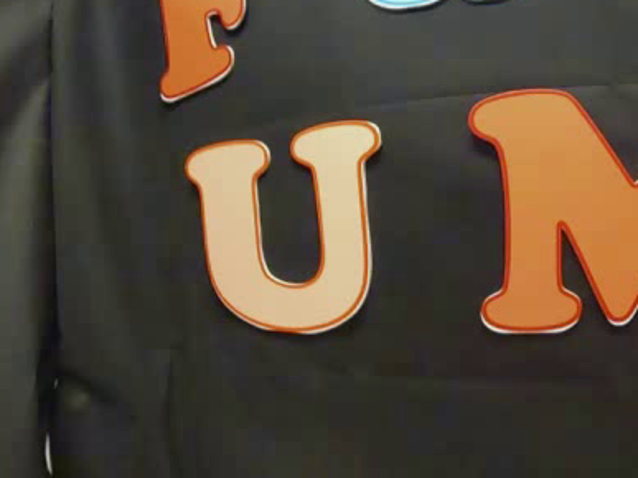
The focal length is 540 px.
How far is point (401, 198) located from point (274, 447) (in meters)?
0.470

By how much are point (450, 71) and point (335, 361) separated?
0.469 meters

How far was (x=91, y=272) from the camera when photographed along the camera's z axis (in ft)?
3.009

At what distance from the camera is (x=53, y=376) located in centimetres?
91.6

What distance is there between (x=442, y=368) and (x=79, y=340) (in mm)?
664

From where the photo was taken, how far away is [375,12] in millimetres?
705

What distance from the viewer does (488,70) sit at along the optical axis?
62.1cm

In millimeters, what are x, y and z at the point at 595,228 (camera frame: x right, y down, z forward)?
(325, -18, 558)

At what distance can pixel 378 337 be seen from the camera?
0.680 meters

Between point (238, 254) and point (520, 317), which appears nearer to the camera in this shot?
point (520, 317)

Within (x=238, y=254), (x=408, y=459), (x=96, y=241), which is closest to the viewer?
(x=408, y=459)

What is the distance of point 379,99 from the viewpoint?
2.270ft

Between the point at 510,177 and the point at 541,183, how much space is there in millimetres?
39

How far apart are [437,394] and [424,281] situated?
17.1 centimetres

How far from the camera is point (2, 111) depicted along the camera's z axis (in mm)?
912

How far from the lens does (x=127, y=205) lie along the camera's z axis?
3.058 feet

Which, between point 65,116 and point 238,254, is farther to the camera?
point 65,116

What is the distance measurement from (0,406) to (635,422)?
40.71 inches

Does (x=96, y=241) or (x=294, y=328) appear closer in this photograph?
(x=294, y=328)

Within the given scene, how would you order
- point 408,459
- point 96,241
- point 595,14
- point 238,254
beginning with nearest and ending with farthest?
point 595,14 → point 408,459 → point 238,254 → point 96,241

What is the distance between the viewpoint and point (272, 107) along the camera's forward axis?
2.561ft

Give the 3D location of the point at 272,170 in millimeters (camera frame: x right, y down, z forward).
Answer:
(-67, -115, 766)

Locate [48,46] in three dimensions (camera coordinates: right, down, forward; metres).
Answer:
(-0.613, -0.518, 1.035)
